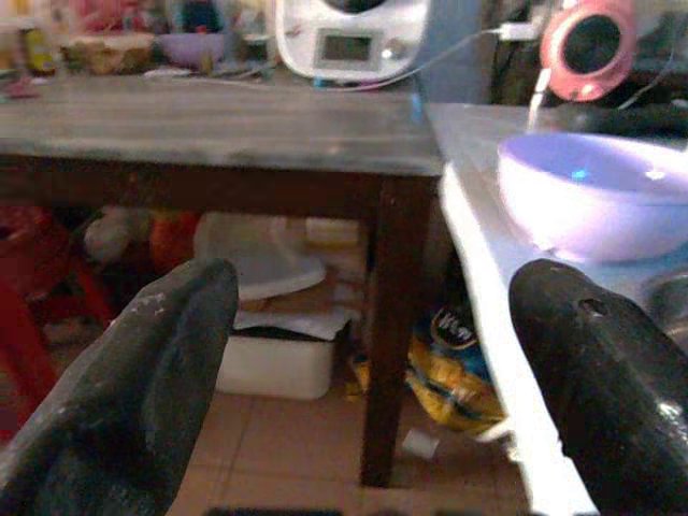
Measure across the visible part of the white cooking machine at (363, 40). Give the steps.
True size: about 25.8 cm
Opposite edges: (277, 40), (421, 40)
Apparent size = 421 - 277 = 144 px
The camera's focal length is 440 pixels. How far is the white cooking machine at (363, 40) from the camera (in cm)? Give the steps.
Distance = focal length * true size / apparent size = 440 * 25.8 / 144 = 78.8 cm
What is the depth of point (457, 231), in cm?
38.8
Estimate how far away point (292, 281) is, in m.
0.957
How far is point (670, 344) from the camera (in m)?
0.065
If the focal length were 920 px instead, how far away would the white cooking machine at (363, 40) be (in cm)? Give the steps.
Distance = focal length * true size / apparent size = 920 * 25.8 / 144 = 164.8 cm
